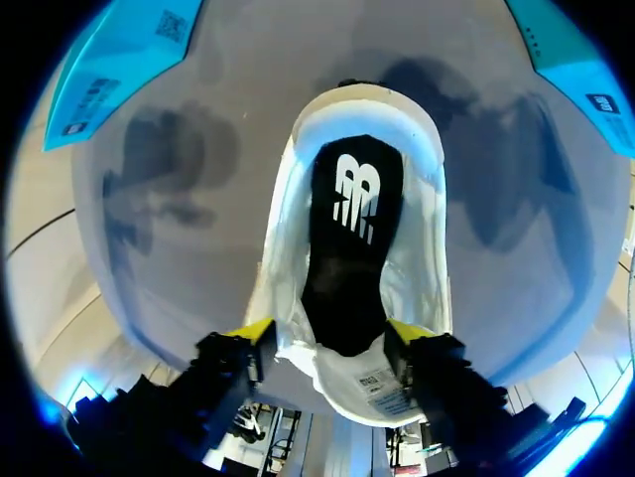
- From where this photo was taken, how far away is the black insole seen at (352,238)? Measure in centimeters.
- 14 cm.
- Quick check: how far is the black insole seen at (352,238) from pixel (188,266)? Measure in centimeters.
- 22 cm.
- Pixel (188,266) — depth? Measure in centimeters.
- 22 cm.
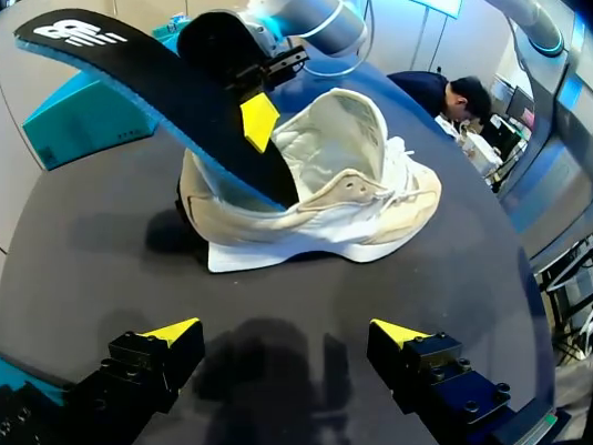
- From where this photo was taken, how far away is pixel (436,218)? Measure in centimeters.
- 29 cm.
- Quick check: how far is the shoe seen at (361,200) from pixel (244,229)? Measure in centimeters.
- 10 cm.
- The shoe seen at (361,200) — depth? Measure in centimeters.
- 18 cm.
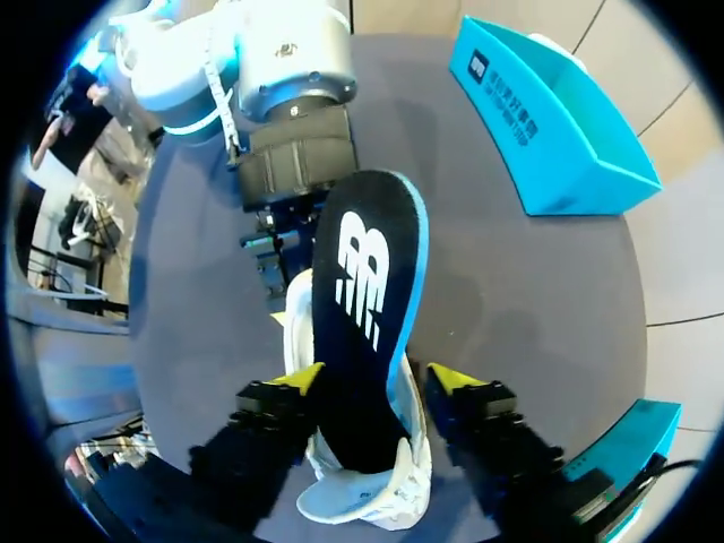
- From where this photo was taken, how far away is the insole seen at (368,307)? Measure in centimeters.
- 10 cm.
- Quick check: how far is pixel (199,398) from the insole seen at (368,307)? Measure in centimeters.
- 29 cm.
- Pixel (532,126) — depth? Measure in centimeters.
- 20 cm.
